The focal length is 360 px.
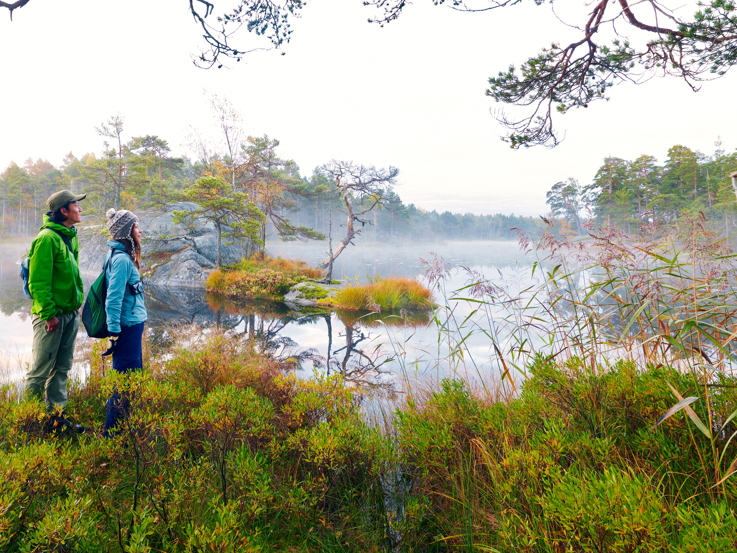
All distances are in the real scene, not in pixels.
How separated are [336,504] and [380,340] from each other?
554 centimetres

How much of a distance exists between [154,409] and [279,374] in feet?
4.97

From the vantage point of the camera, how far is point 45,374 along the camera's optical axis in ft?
9.03

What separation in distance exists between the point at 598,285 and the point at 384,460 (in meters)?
1.69

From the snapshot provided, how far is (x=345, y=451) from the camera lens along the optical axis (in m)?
2.15

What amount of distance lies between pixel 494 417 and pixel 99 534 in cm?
219

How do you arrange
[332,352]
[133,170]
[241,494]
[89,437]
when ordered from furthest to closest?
[133,170] → [332,352] → [89,437] → [241,494]

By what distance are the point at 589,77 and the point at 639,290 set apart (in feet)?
10.9

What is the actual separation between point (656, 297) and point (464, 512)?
184 centimetres

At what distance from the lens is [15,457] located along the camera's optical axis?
155 centimetres

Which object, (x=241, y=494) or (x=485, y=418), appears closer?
(x=241, y=494)

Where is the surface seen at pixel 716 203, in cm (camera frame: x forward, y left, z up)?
(2284, -2126, 444)

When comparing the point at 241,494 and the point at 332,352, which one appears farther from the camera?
the point at 332,352

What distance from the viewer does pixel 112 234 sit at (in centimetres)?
291

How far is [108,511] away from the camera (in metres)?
1.81

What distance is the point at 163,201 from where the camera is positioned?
68.3 feet

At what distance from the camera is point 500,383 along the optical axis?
389 cm

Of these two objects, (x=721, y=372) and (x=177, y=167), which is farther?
(x=177, y=167)

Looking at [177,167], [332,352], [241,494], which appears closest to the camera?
[241,494]

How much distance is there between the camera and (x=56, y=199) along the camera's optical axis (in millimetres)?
2882

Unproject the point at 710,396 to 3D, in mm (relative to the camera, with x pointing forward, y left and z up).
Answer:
(1818, -1663, -585)

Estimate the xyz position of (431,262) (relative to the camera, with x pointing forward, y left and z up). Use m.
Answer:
(5.75, -0.99, 0.21)

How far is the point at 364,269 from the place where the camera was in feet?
75.5
